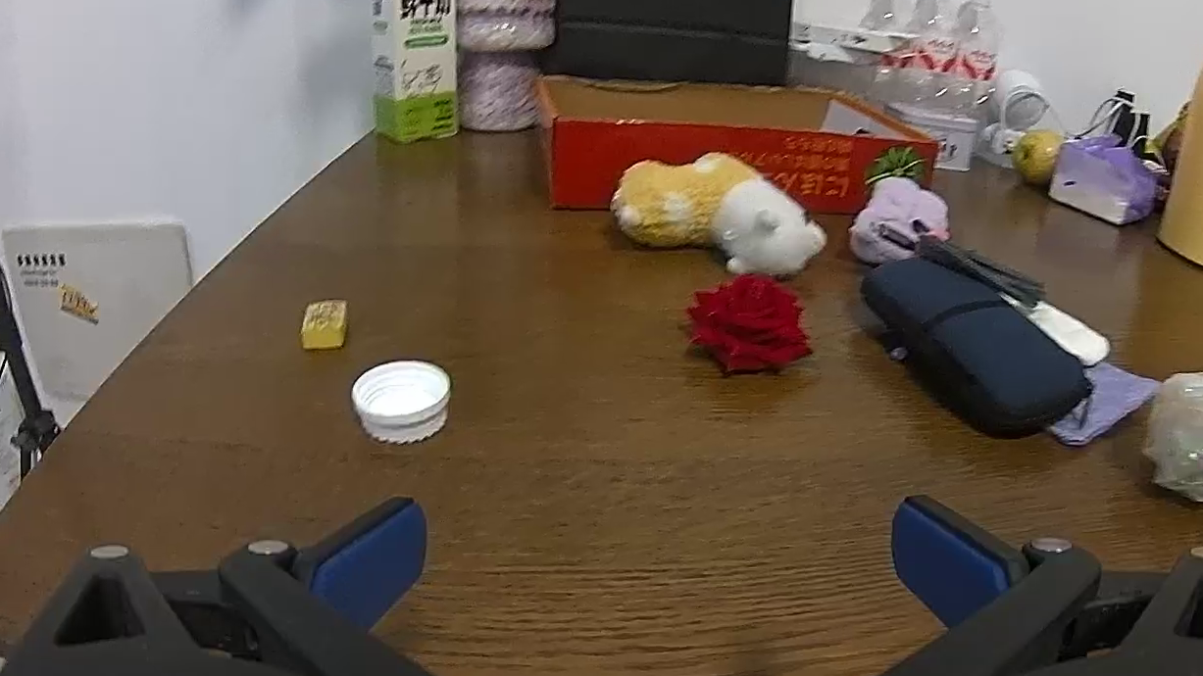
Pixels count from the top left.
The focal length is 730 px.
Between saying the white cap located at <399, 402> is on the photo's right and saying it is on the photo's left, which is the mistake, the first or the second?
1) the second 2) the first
2)
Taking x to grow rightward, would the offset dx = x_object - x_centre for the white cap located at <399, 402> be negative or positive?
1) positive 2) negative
2)
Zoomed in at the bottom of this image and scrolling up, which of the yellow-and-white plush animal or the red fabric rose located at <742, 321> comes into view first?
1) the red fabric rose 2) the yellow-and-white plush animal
1)
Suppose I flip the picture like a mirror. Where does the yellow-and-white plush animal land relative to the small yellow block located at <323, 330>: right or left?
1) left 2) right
1)
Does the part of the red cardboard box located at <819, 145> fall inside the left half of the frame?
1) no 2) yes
1)
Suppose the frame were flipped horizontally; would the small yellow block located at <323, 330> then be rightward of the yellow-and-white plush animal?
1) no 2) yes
2)
